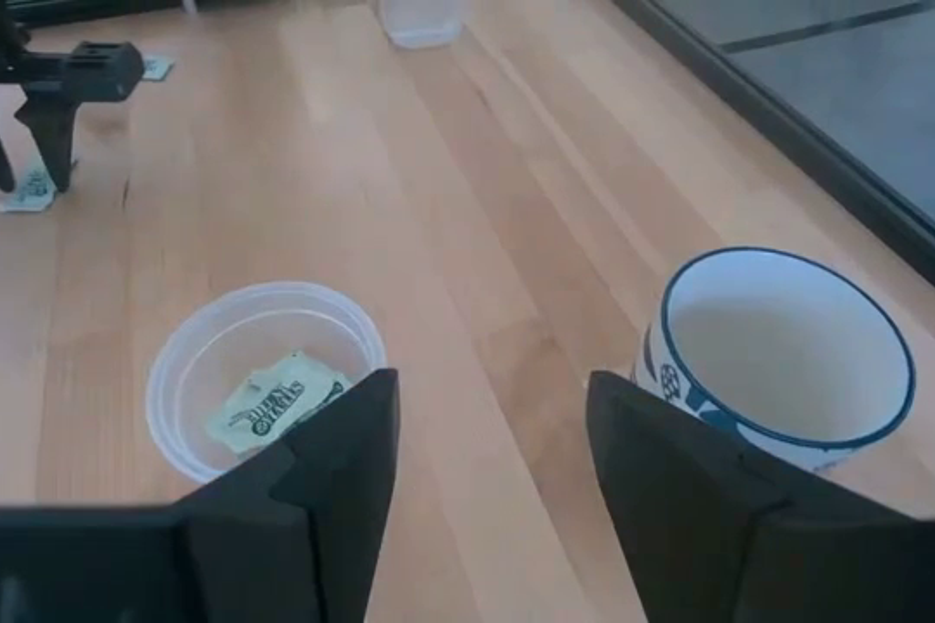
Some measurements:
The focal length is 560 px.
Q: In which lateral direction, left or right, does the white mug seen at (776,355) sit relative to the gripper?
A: Right
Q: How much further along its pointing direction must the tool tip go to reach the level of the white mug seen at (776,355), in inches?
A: Roughly 4.7 inches
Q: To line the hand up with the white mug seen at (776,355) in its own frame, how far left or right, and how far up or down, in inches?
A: Right 5.2 inches; down 1.7 inches
